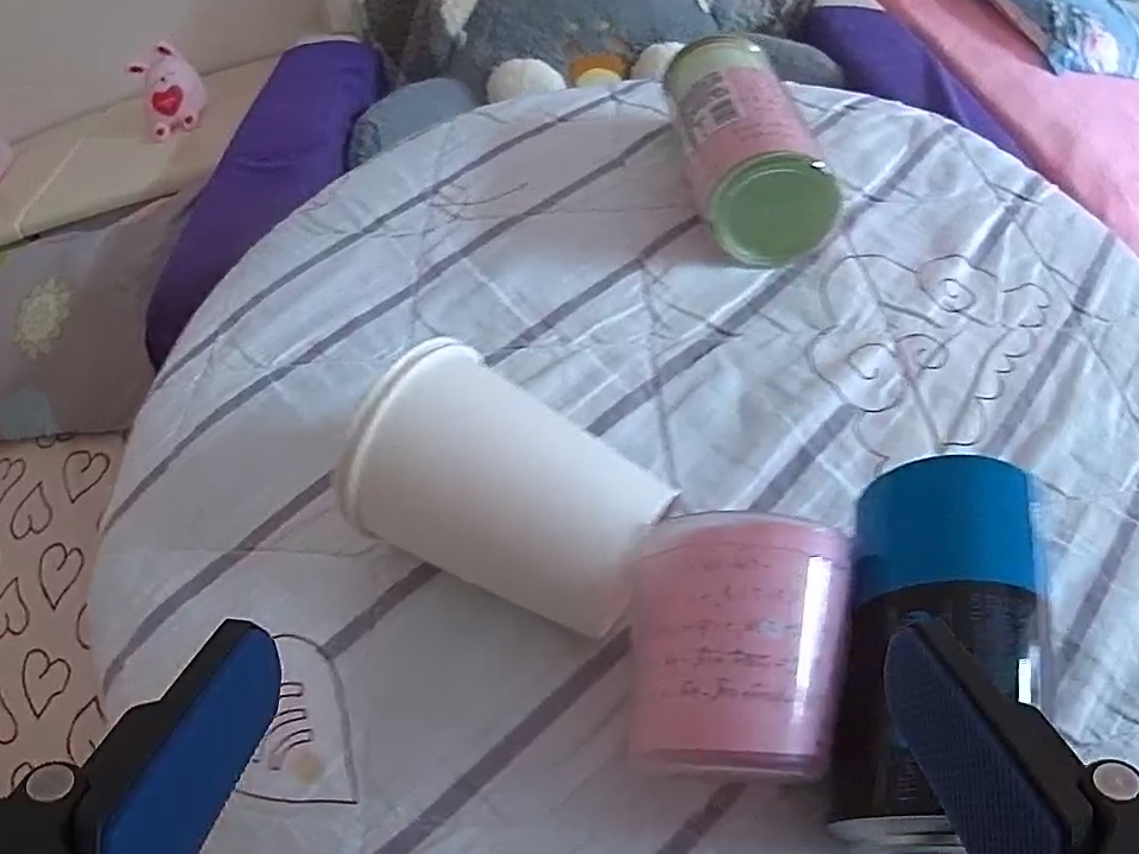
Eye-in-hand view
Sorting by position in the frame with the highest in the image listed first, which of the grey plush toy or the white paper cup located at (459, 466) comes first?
The grey plush toy
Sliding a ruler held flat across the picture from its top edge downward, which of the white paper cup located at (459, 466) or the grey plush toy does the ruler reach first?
The grey plush toy
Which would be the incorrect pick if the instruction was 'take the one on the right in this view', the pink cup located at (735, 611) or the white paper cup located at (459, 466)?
The white paper cup
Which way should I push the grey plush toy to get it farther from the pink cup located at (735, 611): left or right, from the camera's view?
Left
